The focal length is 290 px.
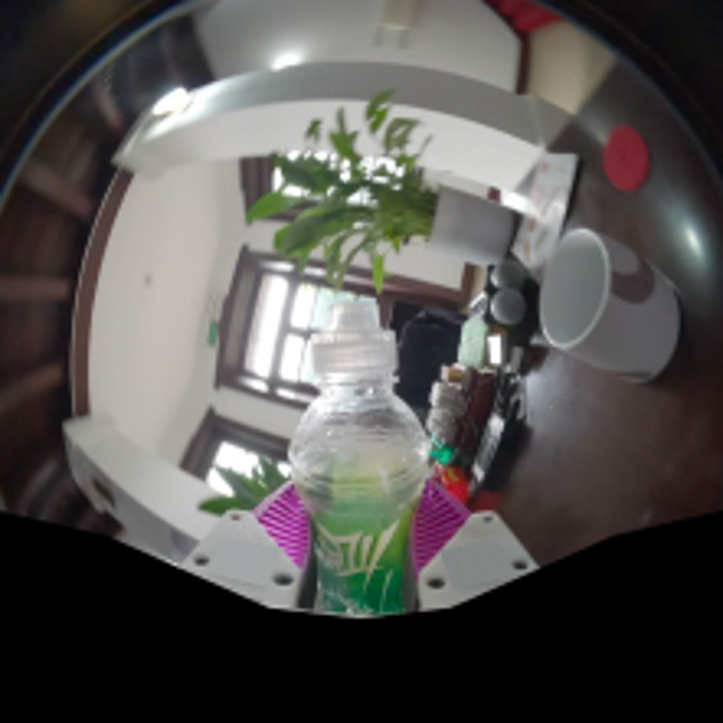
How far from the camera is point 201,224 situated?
2.775 m

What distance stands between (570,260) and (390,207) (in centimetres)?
39.2

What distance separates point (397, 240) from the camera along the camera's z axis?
53.4 centimetres

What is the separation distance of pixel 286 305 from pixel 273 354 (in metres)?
0.699

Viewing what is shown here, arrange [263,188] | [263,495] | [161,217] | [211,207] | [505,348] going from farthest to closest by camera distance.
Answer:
[263,188] → [211,207] → [161,217] → [263,495] → [505,348]

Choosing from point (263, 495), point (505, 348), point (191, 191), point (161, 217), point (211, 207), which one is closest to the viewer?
point (505, 348)

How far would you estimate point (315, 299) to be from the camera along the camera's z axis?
3.768m

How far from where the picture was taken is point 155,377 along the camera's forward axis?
8.908 ft

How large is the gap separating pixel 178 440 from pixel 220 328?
5.720ft

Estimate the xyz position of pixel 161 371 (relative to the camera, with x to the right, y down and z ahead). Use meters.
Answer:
(-2.402, 0.125, 2.824)

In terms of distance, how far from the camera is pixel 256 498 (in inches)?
21.47

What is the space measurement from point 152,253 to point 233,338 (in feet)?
5.678

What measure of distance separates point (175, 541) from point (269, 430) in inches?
103.60

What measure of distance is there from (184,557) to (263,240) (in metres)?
3.553

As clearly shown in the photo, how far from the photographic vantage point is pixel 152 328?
2.490 metres

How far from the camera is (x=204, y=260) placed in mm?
3122

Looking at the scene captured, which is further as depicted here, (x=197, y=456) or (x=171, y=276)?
(x=197, y=456)

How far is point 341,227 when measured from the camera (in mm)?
511

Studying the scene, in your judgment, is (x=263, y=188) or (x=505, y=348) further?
(x=263, y=188)

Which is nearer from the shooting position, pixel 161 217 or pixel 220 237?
pixel 161 217

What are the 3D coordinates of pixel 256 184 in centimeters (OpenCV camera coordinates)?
(-134.2, -225.7, 296.2)

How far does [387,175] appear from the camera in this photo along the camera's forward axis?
51.2 cm

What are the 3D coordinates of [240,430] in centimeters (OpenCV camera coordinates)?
(-165.1, 94.0, 358.2)
